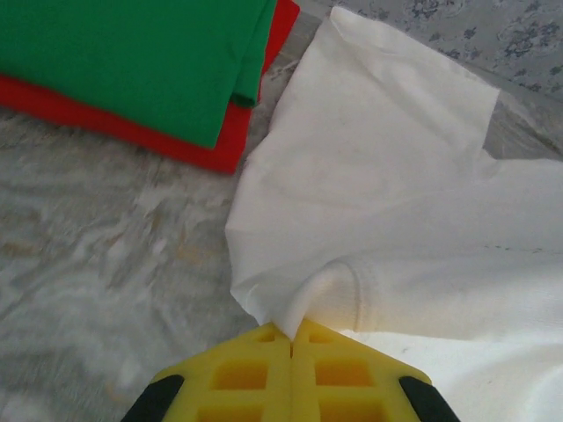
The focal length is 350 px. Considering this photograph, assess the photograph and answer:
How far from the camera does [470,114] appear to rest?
32.5 cm

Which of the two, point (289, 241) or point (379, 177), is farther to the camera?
point (379, 177)

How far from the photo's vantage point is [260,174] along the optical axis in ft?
0.82

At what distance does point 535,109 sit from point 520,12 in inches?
4.10

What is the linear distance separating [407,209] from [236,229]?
0.449ft

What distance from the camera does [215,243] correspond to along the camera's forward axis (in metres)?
0.23

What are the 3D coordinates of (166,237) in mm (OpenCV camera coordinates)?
(-78, 17, 226)

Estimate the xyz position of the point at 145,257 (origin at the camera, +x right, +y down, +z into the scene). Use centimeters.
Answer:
(-8.9, 2.9, 21.9)

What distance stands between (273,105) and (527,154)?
26.9cm

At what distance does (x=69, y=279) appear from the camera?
204 mm

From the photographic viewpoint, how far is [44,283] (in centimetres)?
20.0

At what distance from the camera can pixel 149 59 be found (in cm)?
20.1

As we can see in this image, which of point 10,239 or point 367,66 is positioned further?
point 367,66

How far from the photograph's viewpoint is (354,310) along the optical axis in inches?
3.86

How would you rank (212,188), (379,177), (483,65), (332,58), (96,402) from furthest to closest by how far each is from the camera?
(483,65)
(332,58)
(379,177)
(212,188)
(96,402)

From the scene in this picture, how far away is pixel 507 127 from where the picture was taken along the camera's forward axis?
1.158 feet

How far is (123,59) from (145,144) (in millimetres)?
51

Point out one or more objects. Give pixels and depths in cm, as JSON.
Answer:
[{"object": "green t-shirt", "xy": [133, 61], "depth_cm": 19.8}, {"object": "red t-shirt", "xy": [115, 123], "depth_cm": 20.5}]
